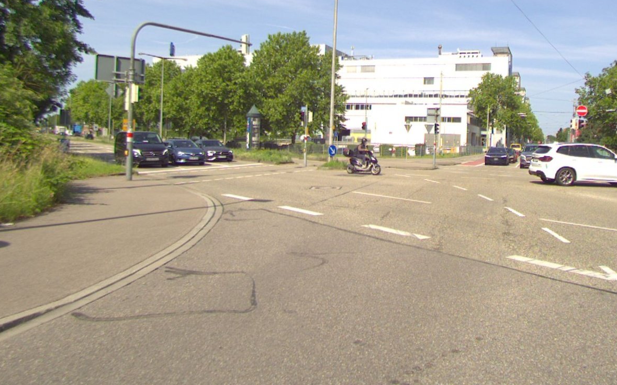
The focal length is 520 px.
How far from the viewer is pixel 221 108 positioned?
66.5 metres

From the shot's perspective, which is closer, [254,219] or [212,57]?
[254,219]

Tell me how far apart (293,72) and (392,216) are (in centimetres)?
5921

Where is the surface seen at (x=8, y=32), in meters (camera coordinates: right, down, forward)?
(-14.46, -7.51, 25.81)

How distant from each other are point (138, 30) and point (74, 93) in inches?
557

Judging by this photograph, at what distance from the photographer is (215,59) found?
64.9 m

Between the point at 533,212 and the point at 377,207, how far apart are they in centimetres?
341

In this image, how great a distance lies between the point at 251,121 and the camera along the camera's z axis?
193ft

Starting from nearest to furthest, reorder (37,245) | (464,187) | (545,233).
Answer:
(37,245), (545,233), (464,187)

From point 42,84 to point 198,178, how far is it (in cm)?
1356

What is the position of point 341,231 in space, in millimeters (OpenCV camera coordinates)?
(569, 617, 8641)

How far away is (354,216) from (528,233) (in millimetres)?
3284

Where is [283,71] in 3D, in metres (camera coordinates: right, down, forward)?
(-3.07, -14.85, 65.78)

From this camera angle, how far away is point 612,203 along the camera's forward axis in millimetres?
13448

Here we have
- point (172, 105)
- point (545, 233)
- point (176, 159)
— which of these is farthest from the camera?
point (172, 105)

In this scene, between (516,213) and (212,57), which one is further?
(212,57)

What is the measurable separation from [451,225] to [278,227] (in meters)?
3.08

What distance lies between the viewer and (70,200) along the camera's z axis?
37.1ft

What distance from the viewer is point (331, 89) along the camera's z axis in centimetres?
6680

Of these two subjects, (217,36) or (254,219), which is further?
(217,36)

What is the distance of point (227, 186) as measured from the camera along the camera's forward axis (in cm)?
1646

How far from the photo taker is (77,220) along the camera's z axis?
8.95 meters

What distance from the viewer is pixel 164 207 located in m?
11.2
